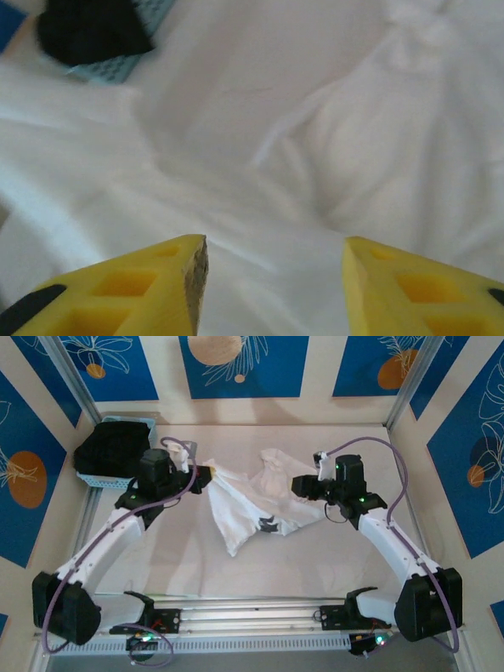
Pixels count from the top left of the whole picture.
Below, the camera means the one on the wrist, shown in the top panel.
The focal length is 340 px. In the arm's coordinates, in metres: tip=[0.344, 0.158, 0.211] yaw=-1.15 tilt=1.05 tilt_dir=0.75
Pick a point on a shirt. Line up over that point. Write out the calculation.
Shirt: at (408, 141)
Where the gripper would land: (405, 290)
Gap right in the picture ~ 0.026 m
Gap up in the picture ~ 0.097 m
Picture right, in the arm's axes = (cos(yaw), sin(yaw)) = (cos(-1.15), sin(-1.15)) = (0.408, -0.913)
Picture up, in the arm's axes = (-sin(yaw), cos(yaw)) = (0.913, 0.408)
Move = gap right * picture right + gap up * picture up = 0.026 * (0.408, -0.913) + 0.097 * (0.913, 0.408) = (0.099, 0.016) m
Goal = tip + move = (0.344, 0.158) + (0.099, 0.016) = (0.443, 0.174) m
Length of the move = sqrt(0.099**2 + 0.016**2) = 0.100 m
Lined up to begin with (within 0.02 m)? 0.100 >= 0.02, so no
